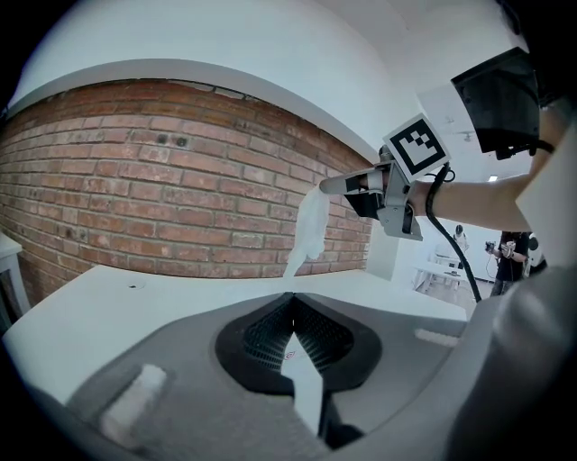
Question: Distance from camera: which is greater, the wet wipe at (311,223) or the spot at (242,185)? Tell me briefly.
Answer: Looks like the spot at (242,185).

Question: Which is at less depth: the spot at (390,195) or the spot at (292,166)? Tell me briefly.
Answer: That would be the spot at (390,195).

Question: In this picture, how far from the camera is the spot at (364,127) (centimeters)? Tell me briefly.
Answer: The spot at (364,127) sits about 48.6 cm away.

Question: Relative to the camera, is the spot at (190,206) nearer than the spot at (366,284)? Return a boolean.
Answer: true

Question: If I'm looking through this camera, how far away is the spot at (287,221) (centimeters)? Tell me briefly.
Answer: Estimated at 52.5 cm.

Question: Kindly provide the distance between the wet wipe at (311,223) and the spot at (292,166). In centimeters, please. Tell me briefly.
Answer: About 36.5 cm.

